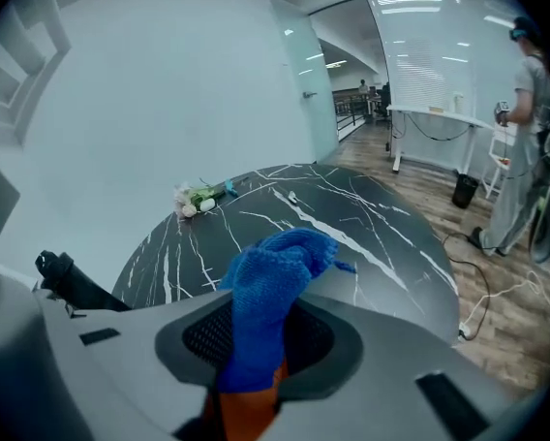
Could you figure out which of the blue cloth at (267, 279) and the surface at (248, 175) is farther away?
the surface at (248, 175)

Is the camera more than 180 inches away from the surface at (320, 137)?
nope

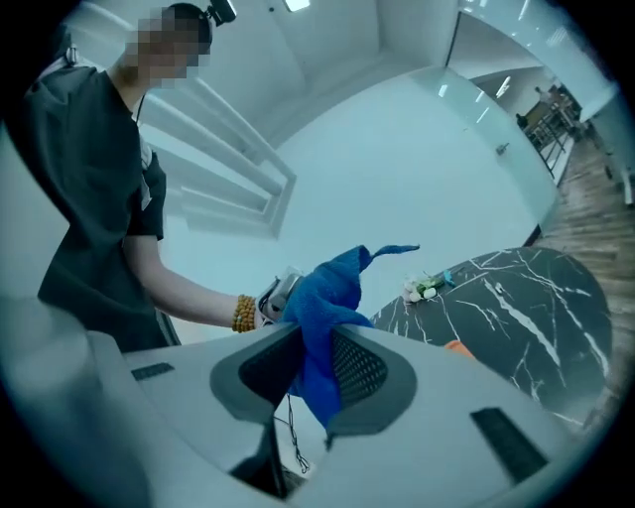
Could you figure out which of the surface at (328, 240) and the surface at (433, 326) is farther away?
the surface at (328, 240)

Is the camera more than 20 inches away from the surface at (360, 237)?
yep

